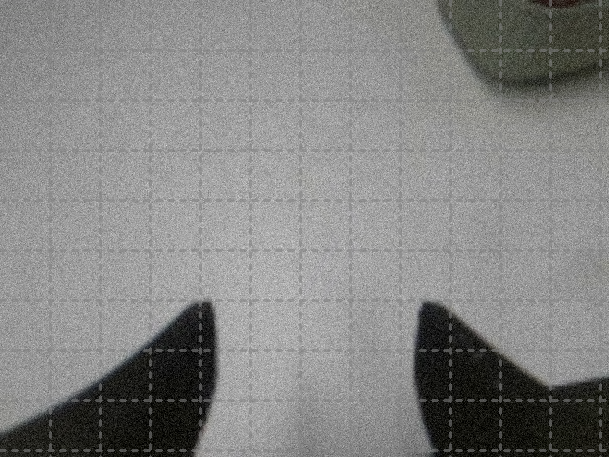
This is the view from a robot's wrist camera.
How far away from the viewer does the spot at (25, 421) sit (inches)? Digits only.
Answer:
11.1
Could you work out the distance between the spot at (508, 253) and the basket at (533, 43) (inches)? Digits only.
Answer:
5.8
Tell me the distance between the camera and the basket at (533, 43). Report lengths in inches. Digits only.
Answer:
12.9
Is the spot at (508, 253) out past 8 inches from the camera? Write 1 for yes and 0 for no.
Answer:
1
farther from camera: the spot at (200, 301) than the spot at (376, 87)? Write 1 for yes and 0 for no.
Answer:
0
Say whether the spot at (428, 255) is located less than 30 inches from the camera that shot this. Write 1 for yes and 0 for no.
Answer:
1
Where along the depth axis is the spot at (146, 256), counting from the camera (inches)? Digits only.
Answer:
12.8
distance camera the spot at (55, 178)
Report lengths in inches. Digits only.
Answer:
13.7
